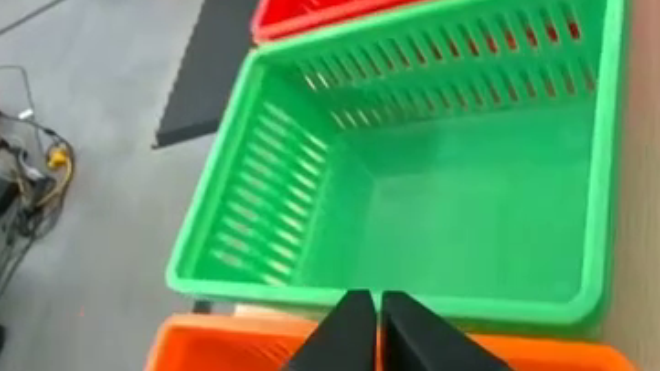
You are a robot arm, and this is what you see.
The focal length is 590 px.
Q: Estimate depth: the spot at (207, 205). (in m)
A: 0.234 meters.
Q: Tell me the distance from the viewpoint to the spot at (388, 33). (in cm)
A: 22.5 centimeters.
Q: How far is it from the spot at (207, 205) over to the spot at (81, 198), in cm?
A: 242.8 centimeters.
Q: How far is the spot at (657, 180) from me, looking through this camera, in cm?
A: 20.3 centimeters.
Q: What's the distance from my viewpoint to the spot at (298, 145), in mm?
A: 272 millimeters.
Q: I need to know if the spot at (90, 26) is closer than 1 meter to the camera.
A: No.
